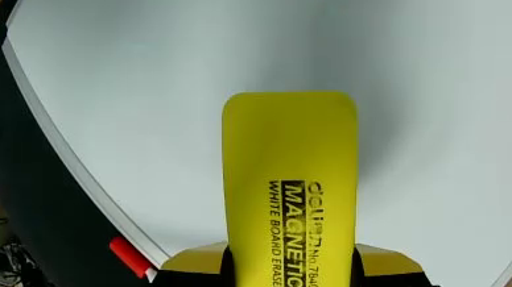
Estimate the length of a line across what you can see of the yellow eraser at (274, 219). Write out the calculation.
Real size: about 4.3 cm
Endpoints: (227, 219), (354, 219)
Size in pixels = 354 - 227 = 127 px
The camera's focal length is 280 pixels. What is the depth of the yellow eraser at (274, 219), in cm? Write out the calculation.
Distance = focal length * real size / size in pixels = 280 * 4.3 / 127 = 9.5 cm
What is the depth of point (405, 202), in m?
0.168
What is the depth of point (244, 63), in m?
0.171
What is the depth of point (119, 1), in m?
0.175
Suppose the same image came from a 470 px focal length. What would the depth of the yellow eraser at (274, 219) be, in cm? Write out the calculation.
Distance = focal length * real size / size in pixels = 470 * 4.3 / 127 = 15.9 cm
